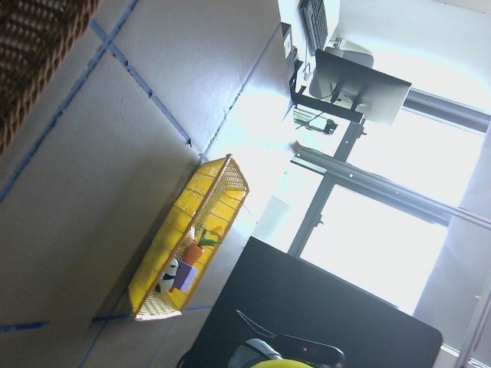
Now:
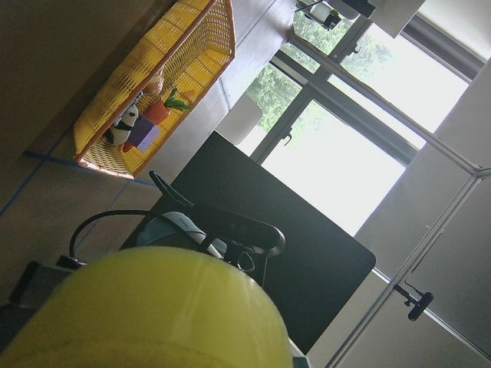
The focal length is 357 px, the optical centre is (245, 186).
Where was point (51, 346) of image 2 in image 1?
out of view
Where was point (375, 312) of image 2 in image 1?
out of view
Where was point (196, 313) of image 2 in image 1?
out of view
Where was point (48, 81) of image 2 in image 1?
[107, 263]
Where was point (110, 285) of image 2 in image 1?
out of view
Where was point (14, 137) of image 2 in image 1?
[85, 312]
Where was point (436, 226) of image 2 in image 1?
[488, 296]
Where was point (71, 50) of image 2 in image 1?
[122, 237]
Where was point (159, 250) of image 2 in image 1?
out of view
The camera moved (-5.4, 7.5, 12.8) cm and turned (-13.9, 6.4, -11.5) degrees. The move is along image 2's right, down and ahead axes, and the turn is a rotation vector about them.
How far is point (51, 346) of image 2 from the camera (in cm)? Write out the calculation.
In image 1: out of view, so can't triangulate
Depth: about 10.3 cm
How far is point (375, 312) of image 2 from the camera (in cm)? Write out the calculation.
In image 1: out of view, so can't triangulate
Depth: about 143.5 cm
